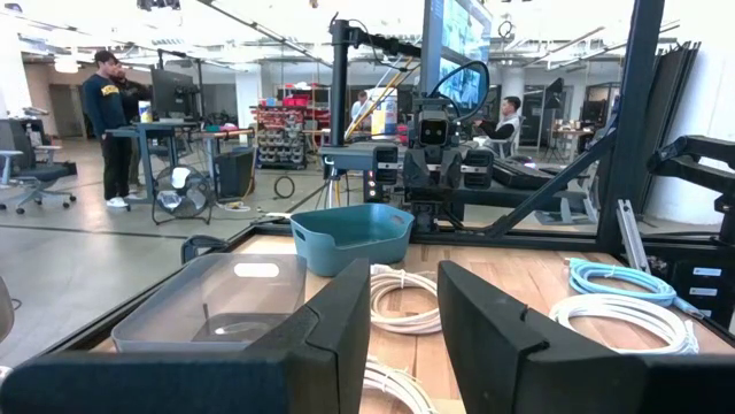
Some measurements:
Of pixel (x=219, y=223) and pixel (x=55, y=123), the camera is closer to pixel (x=219, y=223).
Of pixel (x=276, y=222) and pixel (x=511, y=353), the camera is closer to pixel (x=511, y=353).
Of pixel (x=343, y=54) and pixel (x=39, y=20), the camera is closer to pixel (x=343, y=54).
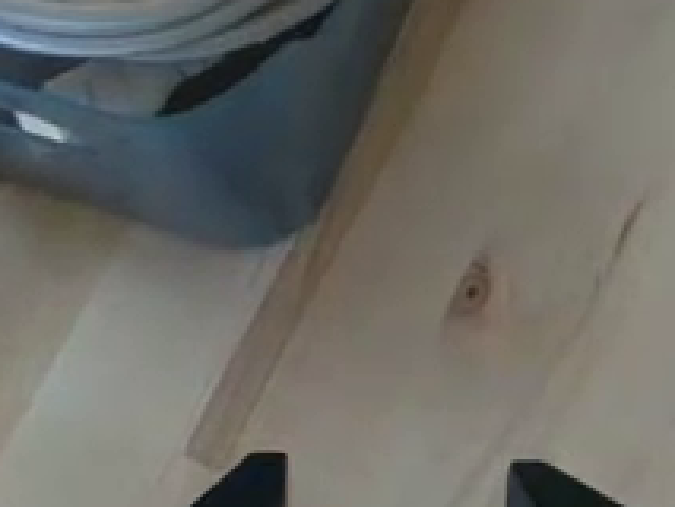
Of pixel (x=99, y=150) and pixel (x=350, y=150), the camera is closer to pixel (x=99, y=150).
